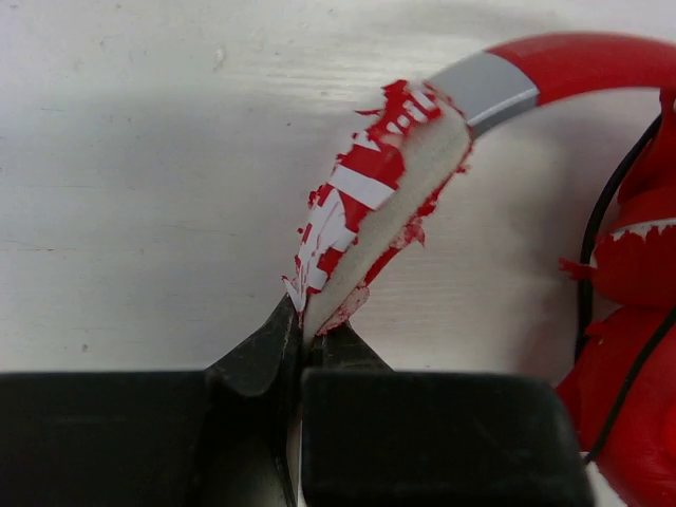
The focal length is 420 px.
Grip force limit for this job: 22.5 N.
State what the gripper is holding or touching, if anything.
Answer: The worn, peeling band of the red headset
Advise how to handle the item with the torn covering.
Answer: Grip gently, avoiding the loose flakes
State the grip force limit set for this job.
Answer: 22.5 N
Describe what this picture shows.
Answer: A dark gripper is at a worn red headset with a flaking band and a black cable, lying on a scuffed white surface.
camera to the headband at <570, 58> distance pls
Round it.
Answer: 9 centimetres
